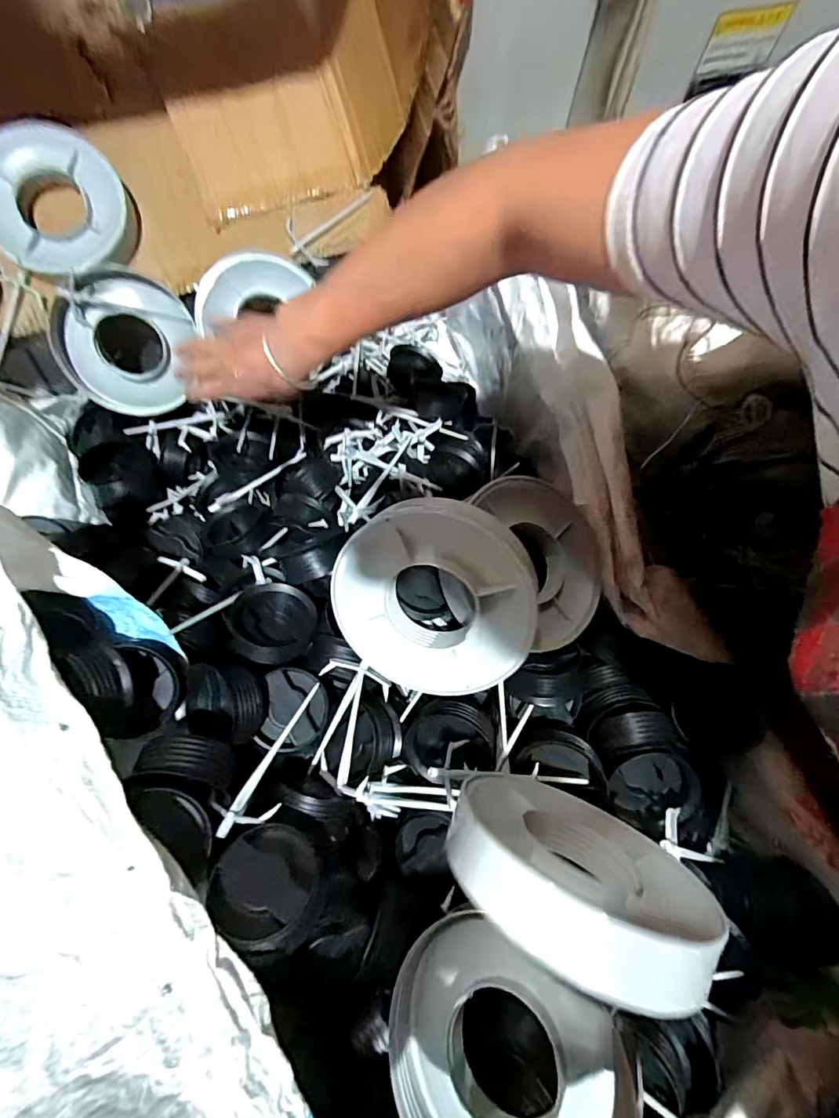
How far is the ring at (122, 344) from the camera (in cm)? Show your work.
Edges: (123, 271), (124, 415)
True size ≈ 17.3 cm
Size in pixels = √((124 - 123)² + (415 - 271)²) = 144 px
Focal length ≈ 460 px
Distance from the camera = focal length × true size / size in pixels = 460 × 17.3 / 144 = 55.3 cm
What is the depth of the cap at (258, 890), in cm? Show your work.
Edges: (266, 823), (265, 957)
True size ≈ 8.9 cm
Size in pixels = √((266 - 265)² + (957 - 823)²) = 134 px
Distance from the camera = focal length × true size / size in pixels = 460 × 8.9 / 134 = 30.6 cm
